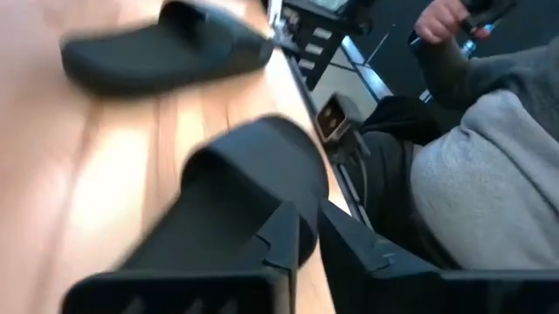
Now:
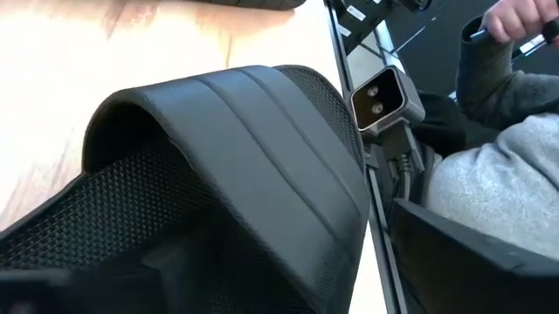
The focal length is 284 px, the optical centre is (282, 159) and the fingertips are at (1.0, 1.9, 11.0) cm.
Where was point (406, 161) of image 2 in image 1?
[357, 153]
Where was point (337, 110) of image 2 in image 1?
[300, 136]
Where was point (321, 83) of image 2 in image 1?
[288, 123]
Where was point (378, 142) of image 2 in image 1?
[340, 145]
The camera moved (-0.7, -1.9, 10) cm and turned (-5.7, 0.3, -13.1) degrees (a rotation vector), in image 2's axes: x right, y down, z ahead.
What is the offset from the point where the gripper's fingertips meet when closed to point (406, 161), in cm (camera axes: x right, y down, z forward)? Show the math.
In image 1: (357, 153)
Lens distortion: small
Corrected for the turn = (357, 153) rotated by (5.7, -0.3, 13.1) degrees = (358, 142)
Disparity in x = 358 - 406 = -48 px
Pixels from centre = 358 - 282 = 76 px
Depth = (focal length × move right - pixels from centre × move ahead) / disparity = (284 × (-0.7) - 76 × 10) / (-48) = (-198.8 - 760) / (-48) = -958.8 / (-48) = 20.0 cm
Right of the camera = (x - centre x) × depth / focal length = (406 - 282) × 20.0 / 284 = 8.7 cm
Down from the camera = (y - centre y) × depth / focal length = (161 - 159) × 20.0 / 284 = 0.1 cm
Offset = (right, down, depth) - fingertips = (8.7, 0.1, 20.0) - (1.0, 1.9, 11.0) = (7.7, -1.8, 9.0) cm
If I closed now, would that point be between the fingertips? no
